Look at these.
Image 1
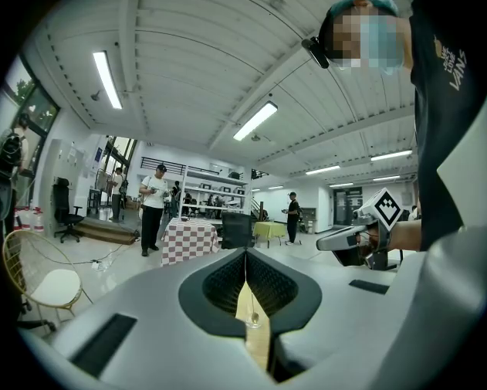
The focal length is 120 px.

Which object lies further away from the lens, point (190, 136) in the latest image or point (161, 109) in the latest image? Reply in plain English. Out of point (190, 136) in the latest image and point (161, 109) in the latest image, the one further from the camera is point (190, 136) in the latest image.
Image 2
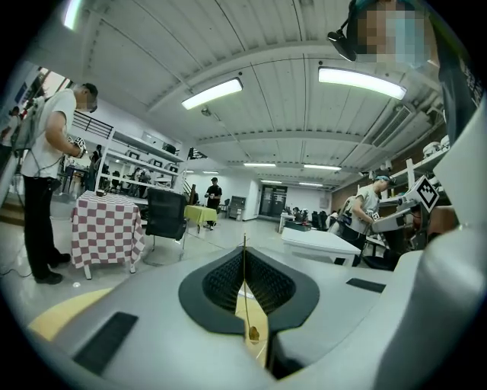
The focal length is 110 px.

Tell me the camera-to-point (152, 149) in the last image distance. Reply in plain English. From the lens, point (152, 149) in the last image is about 219 centimetres away.
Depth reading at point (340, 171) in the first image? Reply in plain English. From the lens, point (340, 171) in the first image is about 415 centimetres away.
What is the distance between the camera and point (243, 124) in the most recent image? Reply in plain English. From where the picture was taken, point (243, 124) in the most recent image is about 280 centimetres away.
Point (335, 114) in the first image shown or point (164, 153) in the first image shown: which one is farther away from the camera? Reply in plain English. Of point (335, 114) in the first image shown and point (164, 153) in the first image shown, the one farther from the camera is point (164, 153) in the first image shown.
